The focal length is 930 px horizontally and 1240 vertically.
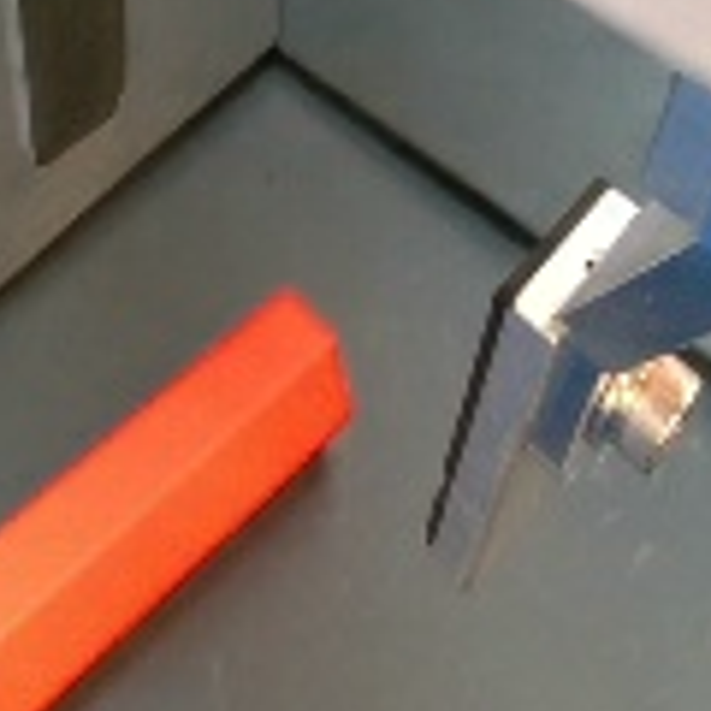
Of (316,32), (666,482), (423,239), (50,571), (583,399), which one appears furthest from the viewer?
(316,32)

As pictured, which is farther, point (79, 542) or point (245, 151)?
point (245, 151)

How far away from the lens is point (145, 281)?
33.4 cm

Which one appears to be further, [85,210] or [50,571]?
[85,210]

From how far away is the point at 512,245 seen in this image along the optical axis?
36.6 cm

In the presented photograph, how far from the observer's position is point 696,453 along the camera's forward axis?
324 mm

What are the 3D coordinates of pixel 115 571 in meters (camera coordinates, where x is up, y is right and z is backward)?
(-0.043, -0.063, -0.237)

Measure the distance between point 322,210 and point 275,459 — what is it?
11.4 centimetres

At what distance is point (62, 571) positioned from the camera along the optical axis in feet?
0.747

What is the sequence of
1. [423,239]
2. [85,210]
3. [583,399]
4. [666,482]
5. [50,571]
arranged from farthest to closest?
[423,239] → [85,210] → [666,482] → [50,571] → [583,399]

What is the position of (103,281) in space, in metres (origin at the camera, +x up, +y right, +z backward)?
(0.021, -0.091, -0.332)

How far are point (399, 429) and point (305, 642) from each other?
6.9 centimetres

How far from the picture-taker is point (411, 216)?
0.369 m

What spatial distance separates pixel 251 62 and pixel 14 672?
23.3 centimetres

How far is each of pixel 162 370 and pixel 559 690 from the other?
147 millimetres

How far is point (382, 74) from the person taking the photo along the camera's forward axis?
38.4 cm

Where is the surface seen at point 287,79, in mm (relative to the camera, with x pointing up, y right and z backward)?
(87, -30, -403)

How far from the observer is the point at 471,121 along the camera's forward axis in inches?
14.55

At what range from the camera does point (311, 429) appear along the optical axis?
279mm

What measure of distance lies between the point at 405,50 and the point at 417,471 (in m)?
0.139

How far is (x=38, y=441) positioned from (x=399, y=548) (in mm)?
119

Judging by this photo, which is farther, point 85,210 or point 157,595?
point 85,210

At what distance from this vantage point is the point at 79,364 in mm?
311
